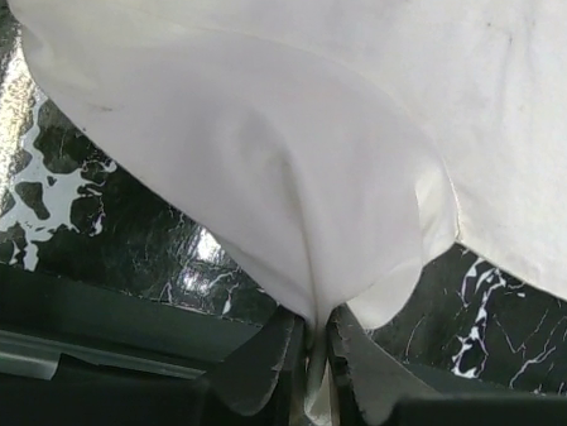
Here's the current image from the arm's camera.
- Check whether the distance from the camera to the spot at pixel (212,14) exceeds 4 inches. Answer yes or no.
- Yes.
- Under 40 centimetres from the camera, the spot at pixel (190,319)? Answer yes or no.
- Yes.
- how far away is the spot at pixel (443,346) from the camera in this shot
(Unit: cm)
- It's 29.7 centimetres away.
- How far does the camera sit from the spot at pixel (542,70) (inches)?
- The spot at pixel (542,70) sits about 10.5 inches away.
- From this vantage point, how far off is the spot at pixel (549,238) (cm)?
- The depth is 29.8 centimetres.
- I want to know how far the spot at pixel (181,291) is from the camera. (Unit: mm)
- Close to 245 millimetres.
